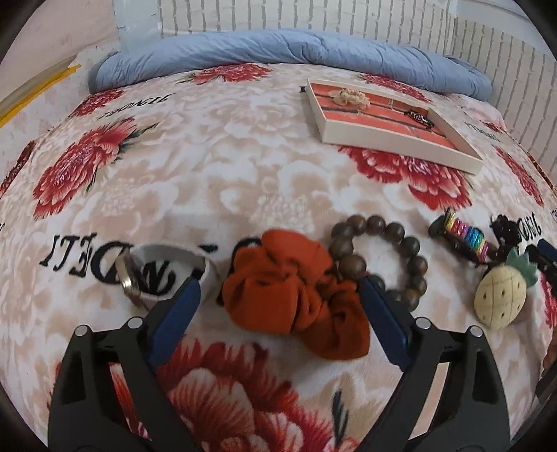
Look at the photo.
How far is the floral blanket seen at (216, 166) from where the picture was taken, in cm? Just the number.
22.5

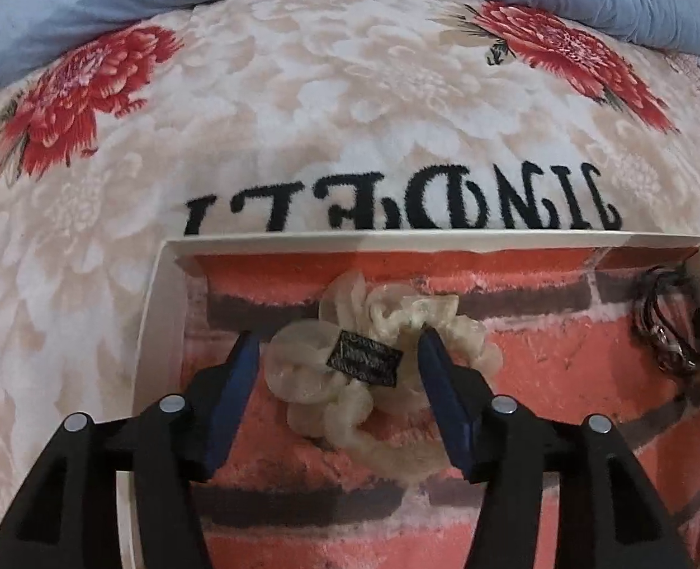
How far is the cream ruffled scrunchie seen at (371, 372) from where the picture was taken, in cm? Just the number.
11.6

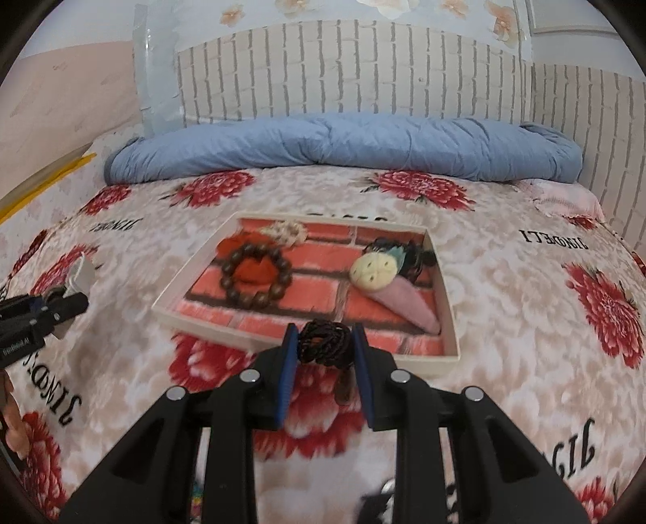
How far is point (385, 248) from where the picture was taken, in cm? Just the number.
36.2

